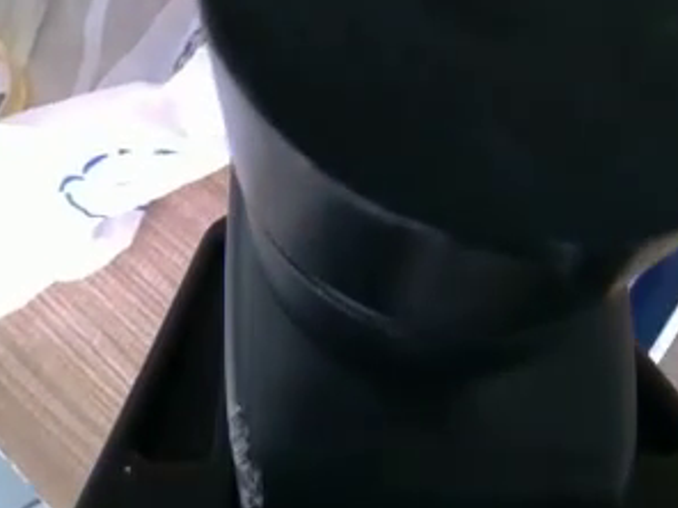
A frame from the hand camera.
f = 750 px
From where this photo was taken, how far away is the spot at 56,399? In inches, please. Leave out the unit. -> 10.9
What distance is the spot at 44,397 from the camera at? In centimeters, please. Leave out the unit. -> 27.9
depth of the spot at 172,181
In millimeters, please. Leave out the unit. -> 259
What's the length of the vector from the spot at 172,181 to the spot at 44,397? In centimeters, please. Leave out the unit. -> 9.9
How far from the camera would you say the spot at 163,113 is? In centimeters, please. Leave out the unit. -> 22.4
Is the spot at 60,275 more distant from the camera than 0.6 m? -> No
